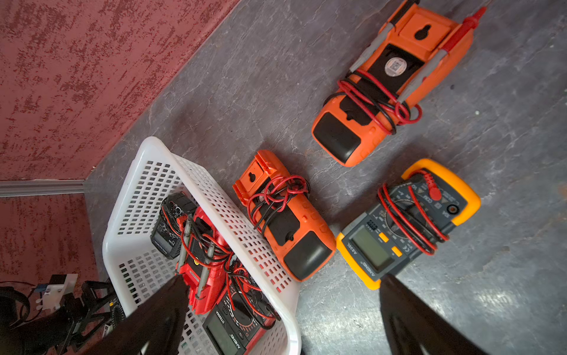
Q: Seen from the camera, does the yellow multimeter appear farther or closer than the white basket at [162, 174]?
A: Closer
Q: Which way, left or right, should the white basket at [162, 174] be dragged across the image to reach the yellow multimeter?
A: Right
